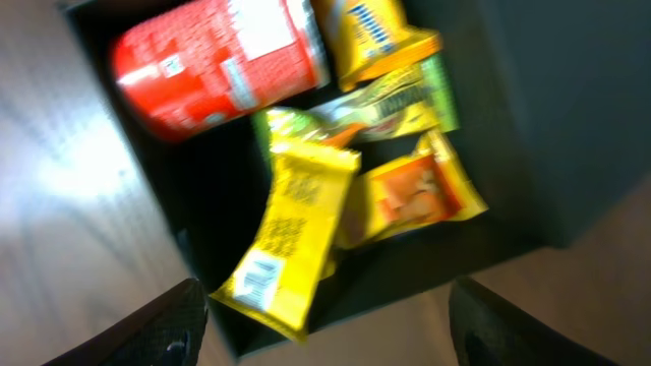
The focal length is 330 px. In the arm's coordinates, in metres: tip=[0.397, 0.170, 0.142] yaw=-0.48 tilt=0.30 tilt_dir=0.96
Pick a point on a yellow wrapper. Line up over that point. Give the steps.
Yellow wrapper: pixel (417, 192)
Where the gripper would land: (316, 228)
Offset right in the image ≈ 0.065 m
Offset up in the image ≈ 0.014 m
Image right, in the arm's axes = (cos(yaw), sin(yaw)) = (cos(-0.48), sin(-0.48)) = (0.887, -0.462)
Image up, in the arm's axes = (-sin(yaw), cos(yaw)) = (0.462, 0.887)
Move = offset right * image right + offset up * image up = 0.065 * (0.887, -0.462) + 0.014 * (0.462, 0.887) = (0.064, -0.018) m
New position = tip + move = (0.397, 0.170) + (0.064, -0.018) = (0.461, 0.152) m
Length of the move = sqrt(0.064^2 + (-0.018)^2) = 0.066 m
Lined up already (within 0.02 m)? 0.066 >= 0.02, so no
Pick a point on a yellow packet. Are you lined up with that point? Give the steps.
Yellow packet: pixel (268, 290)
Where the gripper would land: (316, 228)
Offset right in the image ≈ -0.025 m
Offset up in the image ≈ -0.030 m
Image right, in the arm's axes = (cos(yaw), sin(yaw)) = (cos(-0.48), sin(-0.48)) = (0.887, -0.462)
Image up, in the arm's axes = (-sin(yaw), cos(yaw)) = (0.462, 0.887)
Move = offset right * image right + offset up * image up = -0.025 * (0.887, -0.462) + (-0.030) * (0.462, 0.887) = (-0.036, -0.015) m
New position = tip + move = (0.397, 0.170) + (-0.036, -0.015) = (0.361, 0.155) m
Length of the move = sqrt((-0.036)^2 + (-0.015)^2) = 0.039 m
Lined up (within 0.02 m)? 0.039 >= 0.02, so no
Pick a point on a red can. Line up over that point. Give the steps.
Red can: pixel (225, 56)
Where the gripper would land: (316, 228)
Offset right in the image ≈ -0.045 m
Offset up in the image ≈ 0.087 m
Image right, in the arm's axes = (cos(yaw), sin(yaw)) = (cos(-0.48), sin(-0.48)) = (0.887, -0.462)
Image up, in the arm's axes = (-sin(yaw), cos(yaw)) = (0.462, 0.887)
Move = offset right * image right + offset up * image up = -0.045 * (0.887, -0.462) + 0.087 * (0.462, 0.887) = (0.000, 0.098) m
New position = tip + move = (0.397, 0.170) + (0.000, 0.098) = (0.397, 0.268) m
Length of the move = sqrt(0.000^2 + 0.098^2) = 0.098 m
Lined up already (within 0.02 m)? 0.098 >= 0.02, so no
